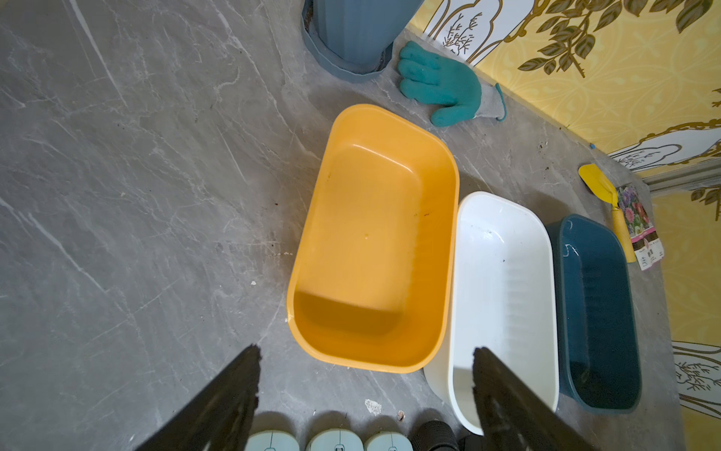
**How far off is the point at (655, 17) from whoever took this picture? Round it. Tell me briefly.**
Estimated at 37 centimetres.

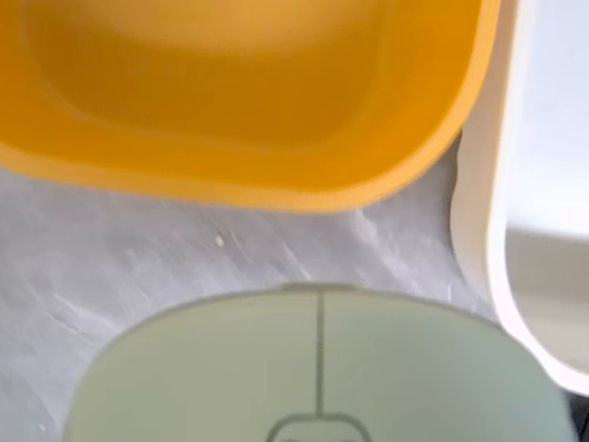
**How far off is the point at (246, 139) from whoever took this picture? Round it. Tell me briefly.**
Estimated at 22 centimetres.

